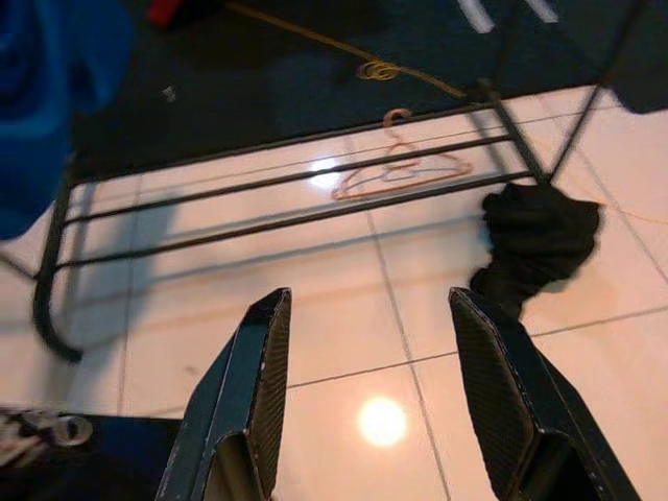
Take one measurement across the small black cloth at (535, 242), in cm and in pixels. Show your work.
True size ≈ 23.5 cm
Opposite edges: (527, 298), (545, 185)
Size in the image = √((545 - 527)² + (298 - 185)²) = 114 px
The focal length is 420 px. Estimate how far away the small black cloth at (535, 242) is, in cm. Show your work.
Depth = focal length · true size / size in the image = 420 · 23.5 / 114 = 86.6 cm
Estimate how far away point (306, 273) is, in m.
0.914
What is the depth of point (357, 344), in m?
0.841
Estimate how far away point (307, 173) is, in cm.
91.5
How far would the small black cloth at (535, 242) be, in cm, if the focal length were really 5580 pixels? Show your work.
Depth = focal length · true size / size in the image = 5580 · 23.5 / 114 = 1150.3 cm
